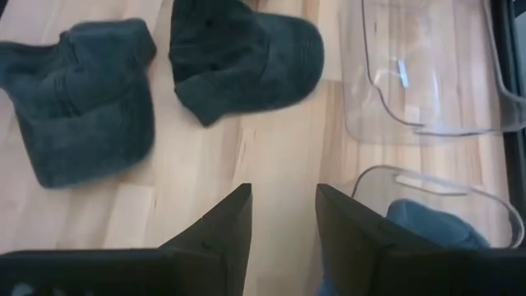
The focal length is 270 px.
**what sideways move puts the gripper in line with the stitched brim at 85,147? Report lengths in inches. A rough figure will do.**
8 inches left

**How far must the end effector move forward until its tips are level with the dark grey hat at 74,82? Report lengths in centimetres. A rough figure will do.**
19 centimetres

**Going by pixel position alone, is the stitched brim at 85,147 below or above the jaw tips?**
above

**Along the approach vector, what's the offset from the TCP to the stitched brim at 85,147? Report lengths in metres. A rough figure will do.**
0.17 metres

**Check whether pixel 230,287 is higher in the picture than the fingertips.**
no

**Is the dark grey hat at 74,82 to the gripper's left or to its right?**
left

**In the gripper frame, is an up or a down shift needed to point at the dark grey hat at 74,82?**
up

